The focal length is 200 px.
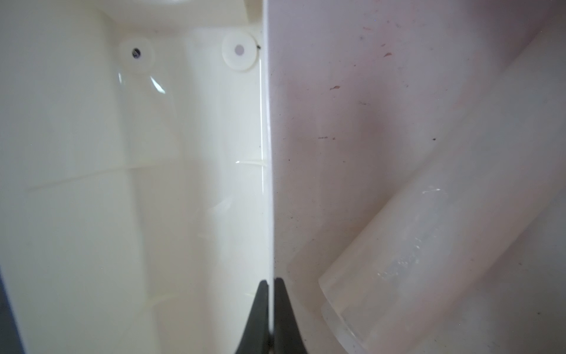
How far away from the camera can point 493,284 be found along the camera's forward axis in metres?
0.17

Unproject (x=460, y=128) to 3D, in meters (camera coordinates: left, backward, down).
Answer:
(-0.180, -0.192, -0.044)

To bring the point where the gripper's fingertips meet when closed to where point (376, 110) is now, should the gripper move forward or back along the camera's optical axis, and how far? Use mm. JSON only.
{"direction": "forward", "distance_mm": 117}

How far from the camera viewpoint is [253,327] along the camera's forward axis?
65mm

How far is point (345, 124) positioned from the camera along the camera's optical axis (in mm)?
216

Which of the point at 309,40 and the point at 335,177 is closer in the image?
the point at 335,177

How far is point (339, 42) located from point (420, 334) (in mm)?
286

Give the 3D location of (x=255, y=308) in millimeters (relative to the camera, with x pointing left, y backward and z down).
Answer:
(7, -73, 45)

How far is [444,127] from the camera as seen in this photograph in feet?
0.64

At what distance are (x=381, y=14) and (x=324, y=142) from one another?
159mm

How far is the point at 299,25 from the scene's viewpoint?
25.0 cm

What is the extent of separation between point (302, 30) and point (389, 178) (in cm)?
19.6

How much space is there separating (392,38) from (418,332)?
0.900ft

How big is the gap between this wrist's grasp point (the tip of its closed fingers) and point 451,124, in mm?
223

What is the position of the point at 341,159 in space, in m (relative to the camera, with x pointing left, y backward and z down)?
(-0.070, -0.210, -0.017)

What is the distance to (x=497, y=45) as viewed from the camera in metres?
0.20

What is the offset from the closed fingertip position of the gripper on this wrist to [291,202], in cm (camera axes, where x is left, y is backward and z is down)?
(-1.6, -11.6, -2.5)

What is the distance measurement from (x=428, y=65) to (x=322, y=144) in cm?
13.5

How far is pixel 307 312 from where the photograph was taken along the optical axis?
18.9cm

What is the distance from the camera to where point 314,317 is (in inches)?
7.38

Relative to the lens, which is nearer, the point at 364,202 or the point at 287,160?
the point at 364,202

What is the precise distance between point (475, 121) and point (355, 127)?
109mm

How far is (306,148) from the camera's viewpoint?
8.61 inches

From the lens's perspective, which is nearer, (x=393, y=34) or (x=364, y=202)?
(x=364, y=202)
